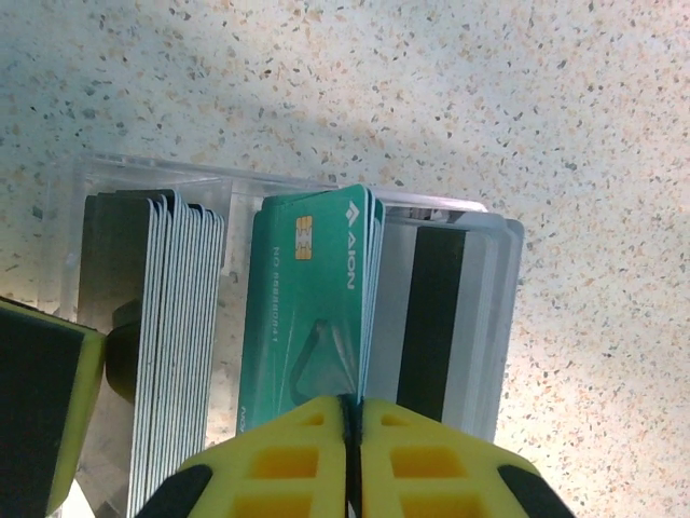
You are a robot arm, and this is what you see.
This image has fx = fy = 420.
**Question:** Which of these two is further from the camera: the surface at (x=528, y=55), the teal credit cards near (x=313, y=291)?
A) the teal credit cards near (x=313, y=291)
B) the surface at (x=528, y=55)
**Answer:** B) the surface at (x=528, y=55)

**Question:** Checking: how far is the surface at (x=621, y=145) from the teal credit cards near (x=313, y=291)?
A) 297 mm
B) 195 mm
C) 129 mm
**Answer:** B) 195 mm

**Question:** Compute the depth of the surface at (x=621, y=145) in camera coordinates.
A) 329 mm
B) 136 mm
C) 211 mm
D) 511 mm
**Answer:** C) 211 mm

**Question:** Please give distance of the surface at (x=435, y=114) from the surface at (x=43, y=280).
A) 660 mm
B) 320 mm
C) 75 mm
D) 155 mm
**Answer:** D) 155 mm

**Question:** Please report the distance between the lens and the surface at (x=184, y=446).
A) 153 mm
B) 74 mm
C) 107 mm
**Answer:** C) 107 mm

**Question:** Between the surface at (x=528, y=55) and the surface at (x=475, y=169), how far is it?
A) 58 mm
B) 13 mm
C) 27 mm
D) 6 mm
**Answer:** A) 58 mm

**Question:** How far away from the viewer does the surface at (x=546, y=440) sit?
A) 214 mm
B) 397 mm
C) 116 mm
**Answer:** A) 214 mm

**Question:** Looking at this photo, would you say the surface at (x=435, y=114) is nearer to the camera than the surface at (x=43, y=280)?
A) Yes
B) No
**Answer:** B) No

